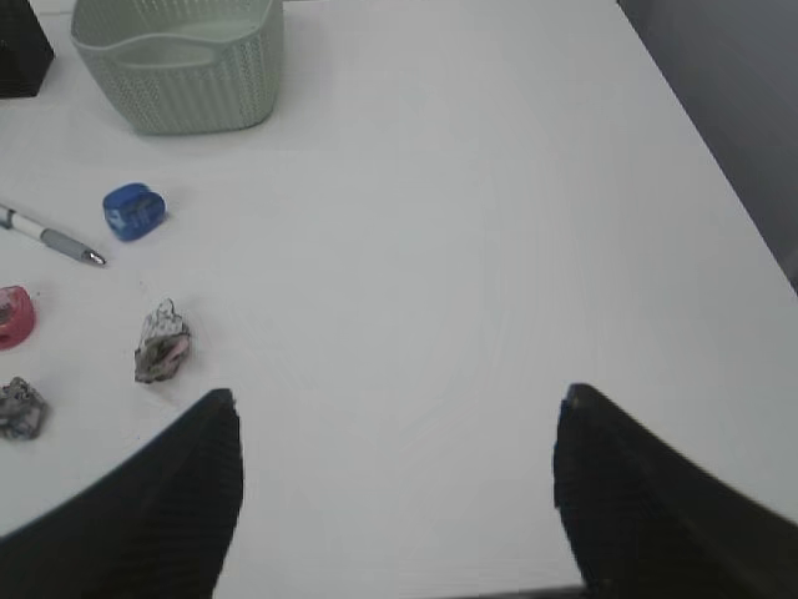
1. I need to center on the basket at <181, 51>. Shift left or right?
left
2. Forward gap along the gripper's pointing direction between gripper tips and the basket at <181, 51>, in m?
0.381
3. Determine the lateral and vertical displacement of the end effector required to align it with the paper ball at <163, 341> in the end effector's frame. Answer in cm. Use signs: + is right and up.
(-13.3, -11.2)
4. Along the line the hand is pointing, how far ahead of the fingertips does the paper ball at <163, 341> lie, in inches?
8.6
